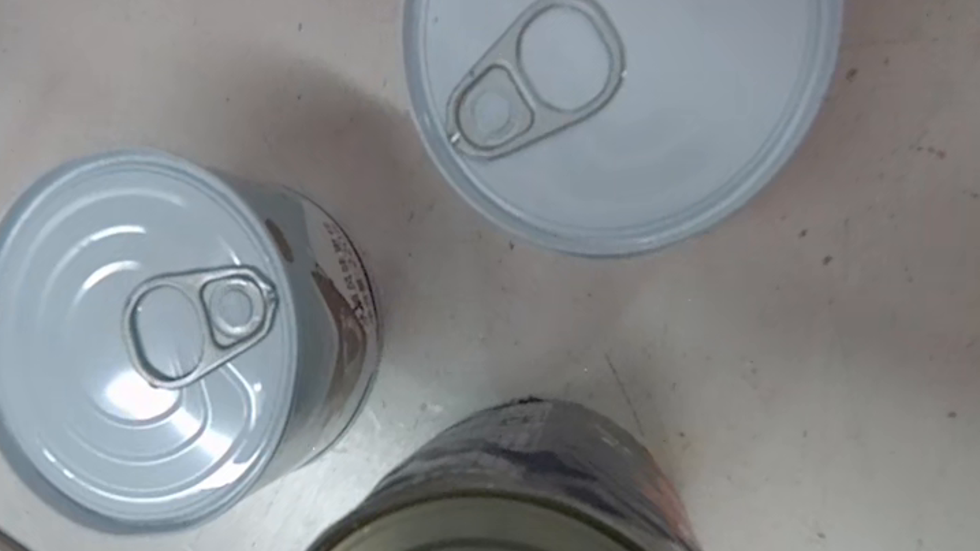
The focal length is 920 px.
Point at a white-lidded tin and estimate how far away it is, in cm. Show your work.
Location: (172, 289)
Edge pixels: (116, 529), (220, 175)
Span in the image = √((220 − 116)² + (529 − 175)²) = 369 px
Actual span ≈ 7.1 cm
Distance from the camera = focal length × actual span / span in the image = 920 × 7.1 / 369 = 17.7 cm
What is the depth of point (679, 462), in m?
0.22
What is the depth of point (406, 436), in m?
0.24
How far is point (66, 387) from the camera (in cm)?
19.2
